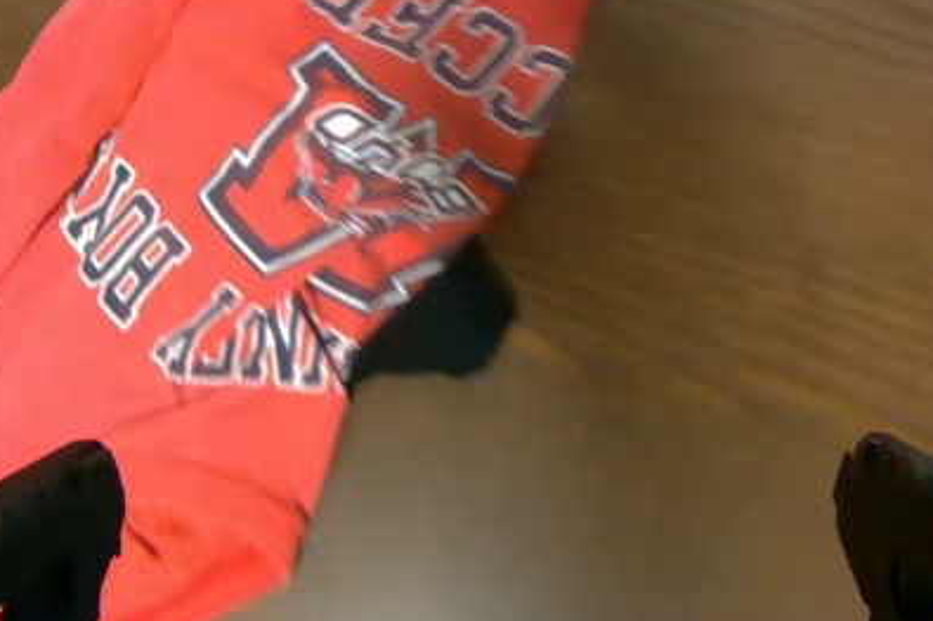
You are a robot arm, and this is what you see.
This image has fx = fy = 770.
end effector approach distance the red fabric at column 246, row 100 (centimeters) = 27
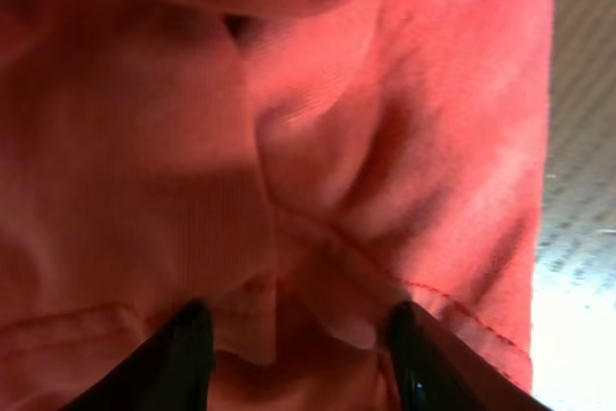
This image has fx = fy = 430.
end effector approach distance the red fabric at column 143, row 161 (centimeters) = 1
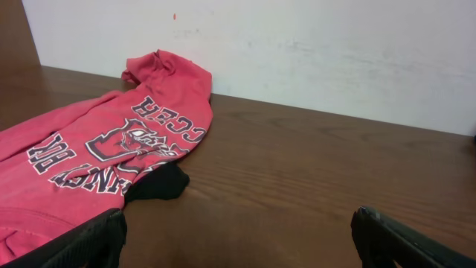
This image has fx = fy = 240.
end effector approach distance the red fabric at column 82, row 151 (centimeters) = 20
